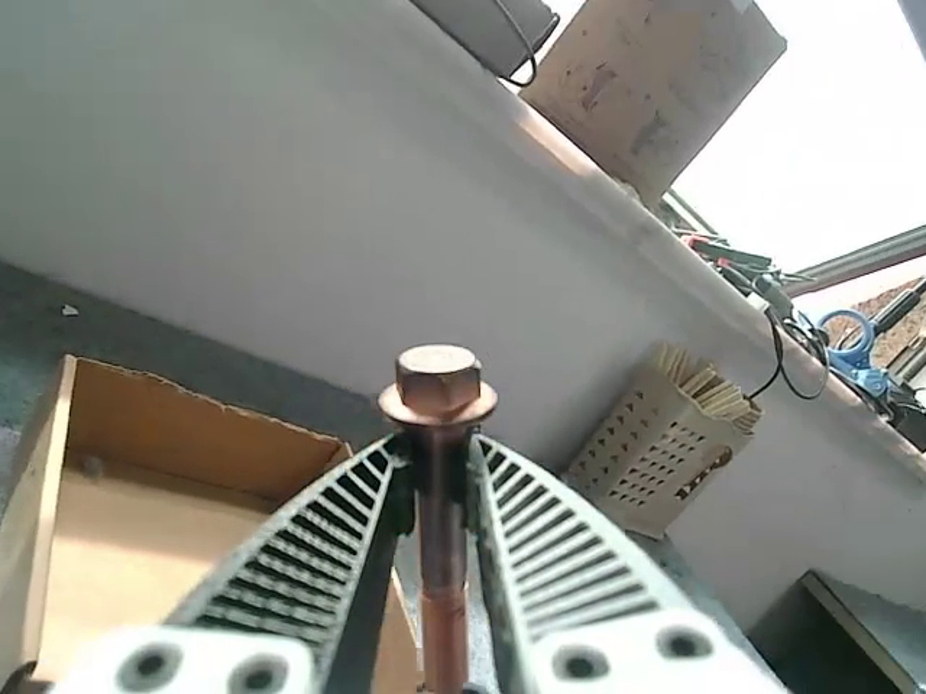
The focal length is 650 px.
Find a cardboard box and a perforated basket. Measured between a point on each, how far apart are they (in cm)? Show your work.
Cardboard box: pixel (146, 477), depth ~ 33.1 cm
Perforated basket: pixel (654, 454), depth ~ 60.9 cm
Offset across the image ~ 34.0 cm
Depth offset = 60.9 - 33.1 = 27.8 cm
Distance = sqrt(offset across the image**2 + depth offset**2) = sqrt(34.0**2 + 27.8**2) = 43.9 cm
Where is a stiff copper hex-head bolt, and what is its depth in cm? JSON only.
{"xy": [439, 398], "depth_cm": 11.2}
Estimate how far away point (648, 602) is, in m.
0.080
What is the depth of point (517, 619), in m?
0.080
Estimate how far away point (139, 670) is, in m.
0.069
